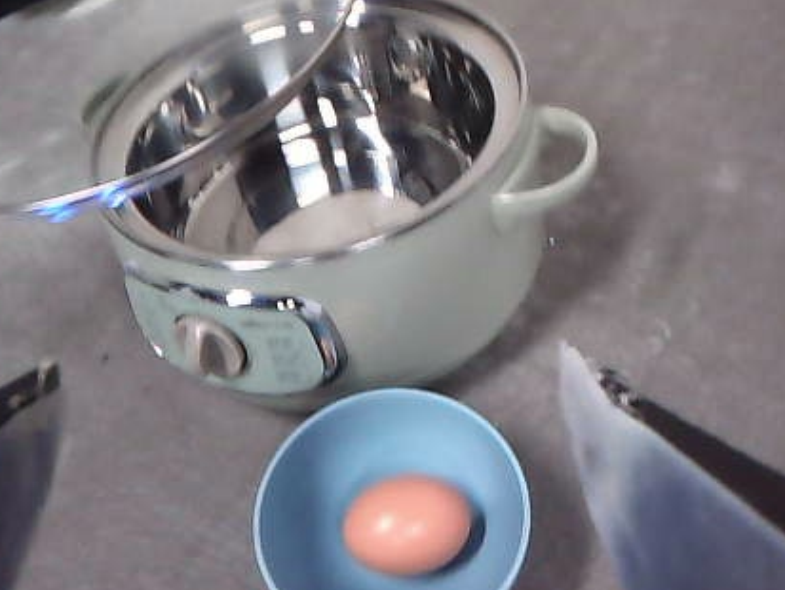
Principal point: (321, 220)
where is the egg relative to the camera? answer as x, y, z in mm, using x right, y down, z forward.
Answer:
(39, 136, 383)
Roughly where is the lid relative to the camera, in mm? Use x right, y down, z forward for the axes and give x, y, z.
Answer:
(-152, -65, 439)
